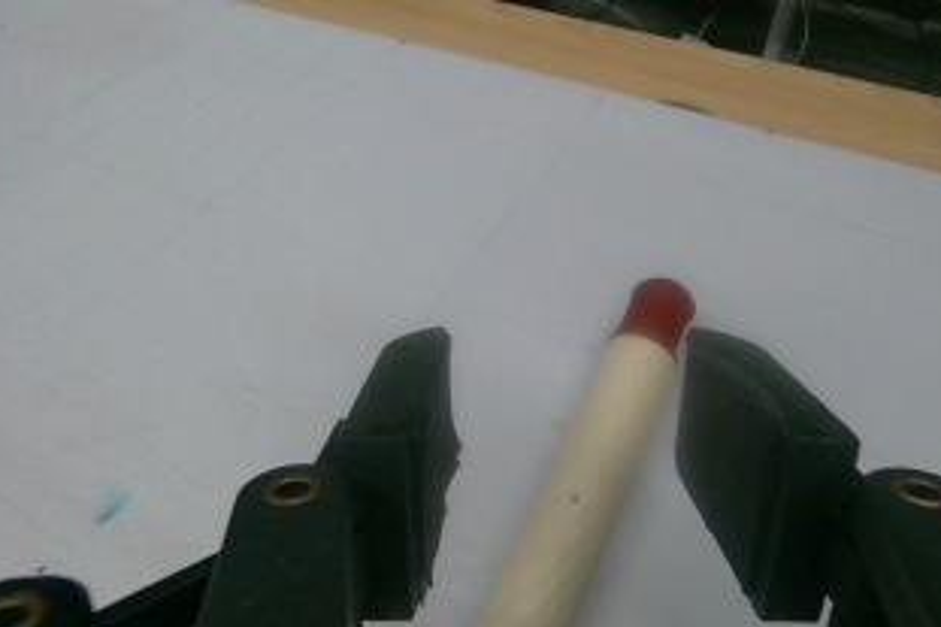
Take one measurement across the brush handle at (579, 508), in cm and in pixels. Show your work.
Physical span ≈ 2.0 cm
Opposite edges: (542, 491), (613, 524)
Span in the image = √((613 - 542)² + (524 - 491)²) = 78 px
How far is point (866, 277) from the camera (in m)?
0.241
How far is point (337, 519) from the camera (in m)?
0.066
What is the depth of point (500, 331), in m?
0.232
